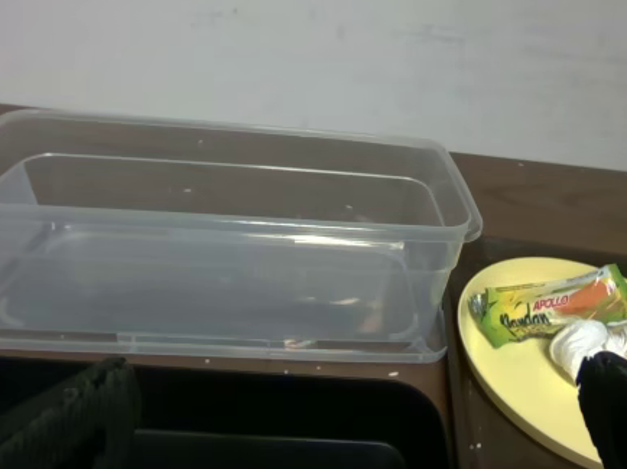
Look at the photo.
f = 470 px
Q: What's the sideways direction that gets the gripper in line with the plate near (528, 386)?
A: right
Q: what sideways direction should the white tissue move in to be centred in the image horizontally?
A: left
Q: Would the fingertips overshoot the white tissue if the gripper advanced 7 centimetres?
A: no
